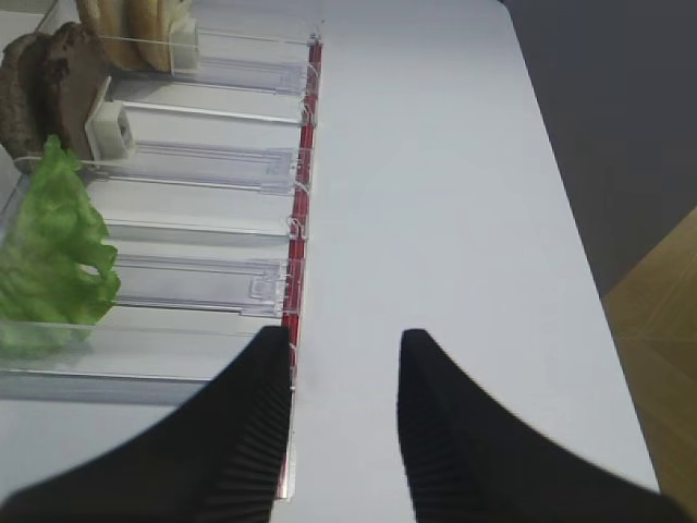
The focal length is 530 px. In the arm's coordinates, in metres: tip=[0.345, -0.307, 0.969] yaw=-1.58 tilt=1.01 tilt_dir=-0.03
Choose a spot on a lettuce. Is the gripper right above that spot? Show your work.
Lettuce: pixel (59, 278)
Spot straight below the gripper: (333, 510)
Gap right in the picture ≈ -0.147 m
Gap up in the picture ≈ 0.100 m
Picture right, in the arm's axes = (cos(yaw), sin(yaw)) = (cos(-1.58), sin(-1.58)) = (-0.009, -1.000)
Picture up, in the arm's axes = (-sin(yaw), cos(yaw)) = (1.000, -0.009)
Move = gap right × picture right + gap up × picture up = -0.147 × (-0.009, -1.000) + 0.100 × (1.000, -0.009) = (0.101, 0.146) m
New position = tip + move = (0.345, -0.307) + (0.101, 0.146) = (0.446, -0.161) m
Distance to move = √(0.101² + 0.146²) = 0.178 m
Lined up (within 0.02 m)? 0.178 ≥ 0.02, so no
